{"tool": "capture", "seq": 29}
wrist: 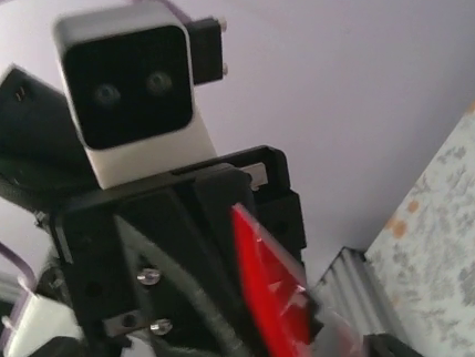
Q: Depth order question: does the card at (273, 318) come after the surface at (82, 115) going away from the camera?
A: Nope
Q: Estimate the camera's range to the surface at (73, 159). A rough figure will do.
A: 236 millimeters
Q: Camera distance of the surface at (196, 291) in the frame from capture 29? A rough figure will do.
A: 136 millimeters
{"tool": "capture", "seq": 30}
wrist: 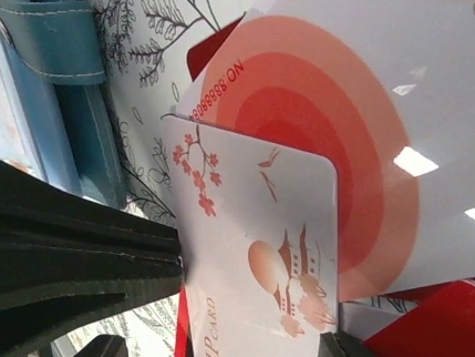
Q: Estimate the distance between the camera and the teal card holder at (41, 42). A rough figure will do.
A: 125 millimeters
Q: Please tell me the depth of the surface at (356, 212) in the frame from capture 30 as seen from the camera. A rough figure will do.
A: 80 millimeters
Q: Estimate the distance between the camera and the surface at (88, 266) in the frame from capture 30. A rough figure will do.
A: 113 millimeters
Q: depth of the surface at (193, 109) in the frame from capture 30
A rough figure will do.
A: 110 millimeters
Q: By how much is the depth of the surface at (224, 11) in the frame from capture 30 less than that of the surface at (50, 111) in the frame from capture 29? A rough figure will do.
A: 138 millimeters
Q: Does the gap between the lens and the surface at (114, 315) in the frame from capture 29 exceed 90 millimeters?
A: Yep
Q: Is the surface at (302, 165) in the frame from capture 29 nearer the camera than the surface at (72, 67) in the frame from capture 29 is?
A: Nope
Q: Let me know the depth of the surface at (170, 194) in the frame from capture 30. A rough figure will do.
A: 134 millimeters
